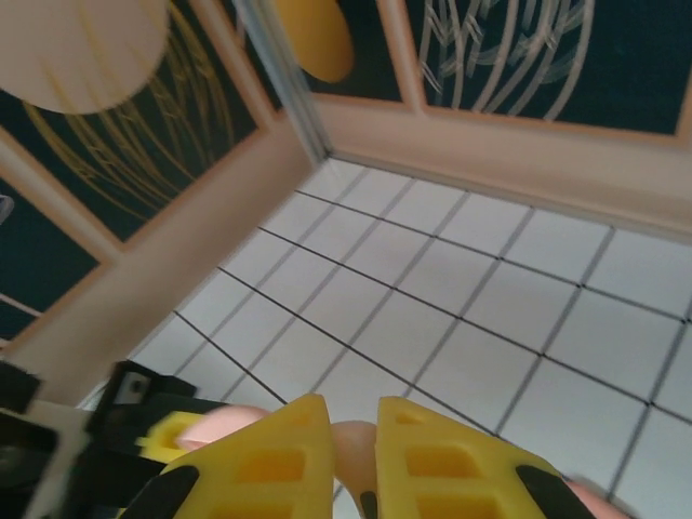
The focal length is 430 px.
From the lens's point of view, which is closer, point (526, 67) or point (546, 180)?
point (526, 67)

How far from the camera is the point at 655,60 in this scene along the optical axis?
39.7cm

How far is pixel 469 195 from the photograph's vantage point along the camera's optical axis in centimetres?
63.8

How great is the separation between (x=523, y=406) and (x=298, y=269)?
367 millimetres

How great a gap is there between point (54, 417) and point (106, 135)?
0.545 meters

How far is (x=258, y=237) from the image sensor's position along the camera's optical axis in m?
0.745

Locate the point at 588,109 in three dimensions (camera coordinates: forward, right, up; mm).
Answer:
(471, 271, 172)

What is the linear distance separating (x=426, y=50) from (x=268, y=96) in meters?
0.325

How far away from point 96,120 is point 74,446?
1.788ft

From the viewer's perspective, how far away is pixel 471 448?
2.71 inches

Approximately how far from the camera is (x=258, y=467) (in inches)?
2.82

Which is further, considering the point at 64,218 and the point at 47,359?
the point at 47,359

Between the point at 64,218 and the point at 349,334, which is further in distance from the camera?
the point at 64,218

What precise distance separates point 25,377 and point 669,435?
0.466 m

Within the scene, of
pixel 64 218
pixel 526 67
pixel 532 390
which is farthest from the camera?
pixel 64 218

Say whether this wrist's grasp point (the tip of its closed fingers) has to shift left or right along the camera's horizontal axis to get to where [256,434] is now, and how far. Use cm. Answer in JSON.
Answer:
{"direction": "left", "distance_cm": 1.7}

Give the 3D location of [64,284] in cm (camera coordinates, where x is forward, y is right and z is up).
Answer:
(62.2, -41.3, -3.1)

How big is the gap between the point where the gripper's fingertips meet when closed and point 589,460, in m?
0.382

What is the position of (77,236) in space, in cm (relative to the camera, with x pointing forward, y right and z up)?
(61.6, -39.0, 4.0)

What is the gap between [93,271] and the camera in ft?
2.119

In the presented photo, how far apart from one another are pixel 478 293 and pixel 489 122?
0.767 feet

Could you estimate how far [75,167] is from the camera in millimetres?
587

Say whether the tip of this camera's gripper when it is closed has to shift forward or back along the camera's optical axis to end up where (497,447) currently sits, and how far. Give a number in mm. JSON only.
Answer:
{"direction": "back", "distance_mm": 25}

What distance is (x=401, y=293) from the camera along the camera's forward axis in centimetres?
56.4

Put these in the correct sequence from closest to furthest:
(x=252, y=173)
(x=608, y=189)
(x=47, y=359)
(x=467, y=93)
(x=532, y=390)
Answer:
(x=532, y=390)
(x=608, y=189)
(x=467, y=93)
(x=47, y=359)
(x=252, y=173)

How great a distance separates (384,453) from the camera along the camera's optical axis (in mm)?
67

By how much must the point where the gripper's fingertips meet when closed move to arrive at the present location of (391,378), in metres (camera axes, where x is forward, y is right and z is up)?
(0.397, 0.051, -0.097)
